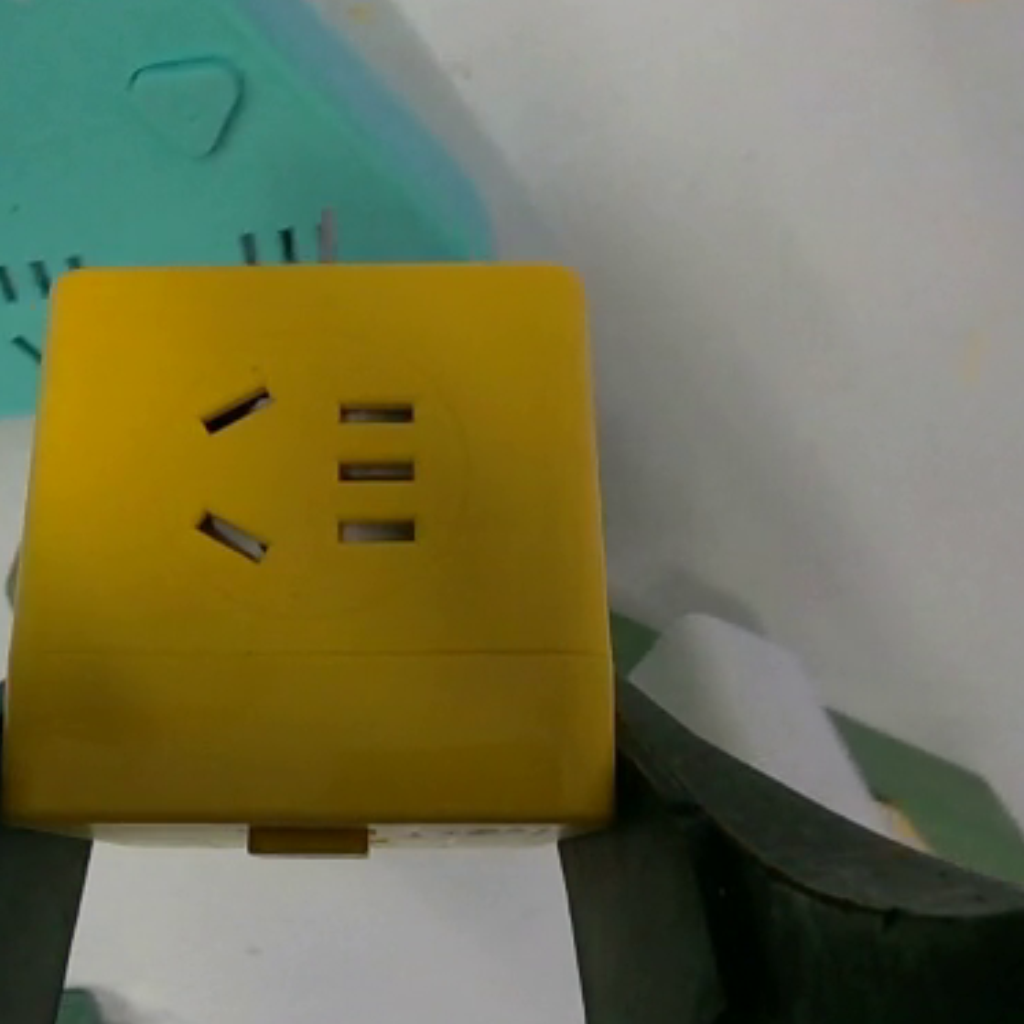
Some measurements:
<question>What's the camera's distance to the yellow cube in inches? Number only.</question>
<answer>4.0</answer>
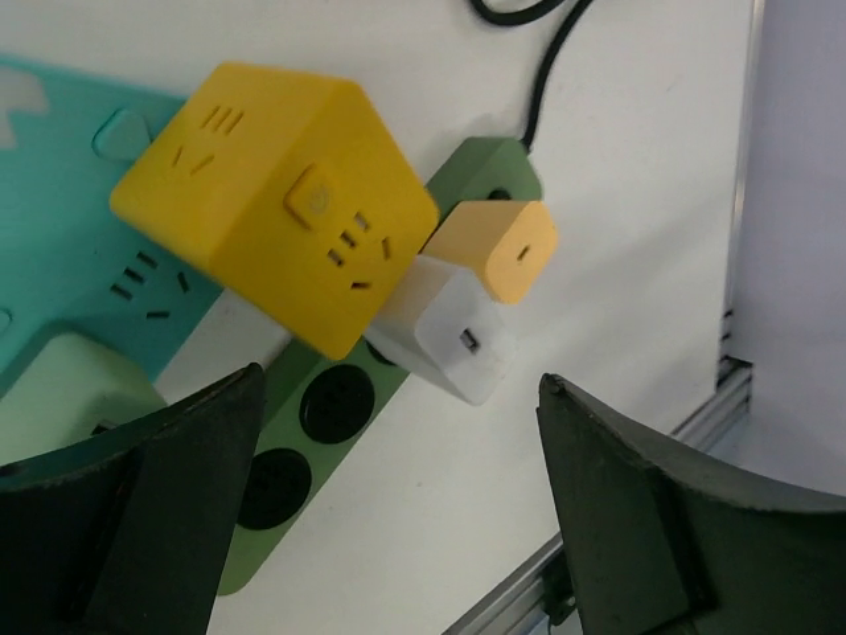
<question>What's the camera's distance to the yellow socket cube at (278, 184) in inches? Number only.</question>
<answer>5.0</answer>
